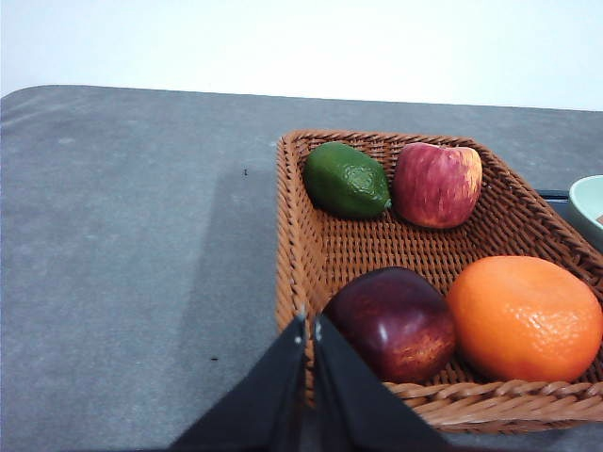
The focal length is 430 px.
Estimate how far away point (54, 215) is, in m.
0.370
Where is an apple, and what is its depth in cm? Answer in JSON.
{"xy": [437, 184], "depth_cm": 33.2}
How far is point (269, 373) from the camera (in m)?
0.092
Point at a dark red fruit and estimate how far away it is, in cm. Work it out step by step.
Location: (395, 321)
Opposite edges: (360, 276), (439, 371)
Size in the image = sqrt((439 - 360)^2 + (371 - 276)^2) = 124 px
Real size ≈ 5.9 cm
Distance from the camera = focal length * real size / size in the image = 430 * 5.9 / 124 = 20.5 cm
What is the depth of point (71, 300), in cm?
28.8
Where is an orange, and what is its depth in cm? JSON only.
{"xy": [524, 317], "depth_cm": 20.9}
